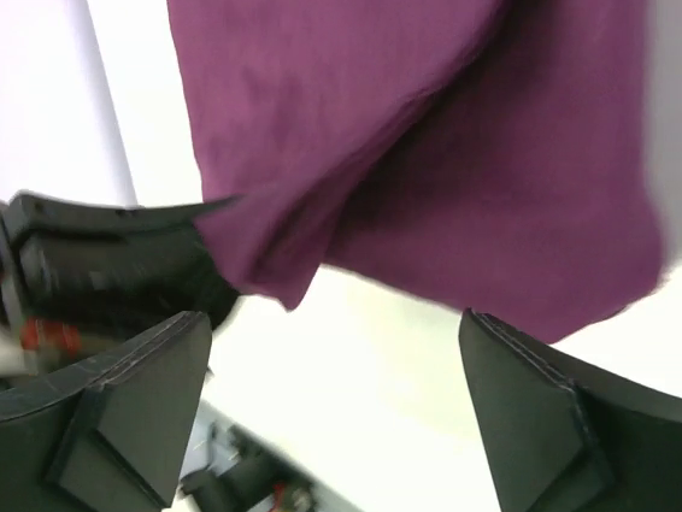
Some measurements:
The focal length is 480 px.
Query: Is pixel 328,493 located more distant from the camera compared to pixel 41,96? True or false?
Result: false
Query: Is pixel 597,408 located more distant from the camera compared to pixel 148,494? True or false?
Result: false
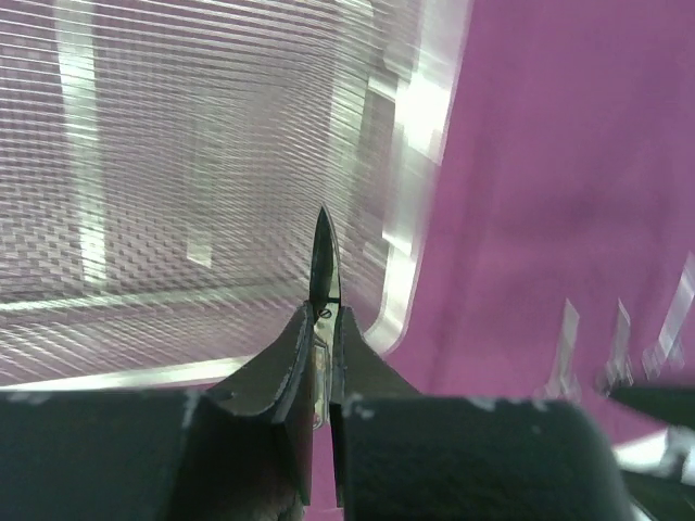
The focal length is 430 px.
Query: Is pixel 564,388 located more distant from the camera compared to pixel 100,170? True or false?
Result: true
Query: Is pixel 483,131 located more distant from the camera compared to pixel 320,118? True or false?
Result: true
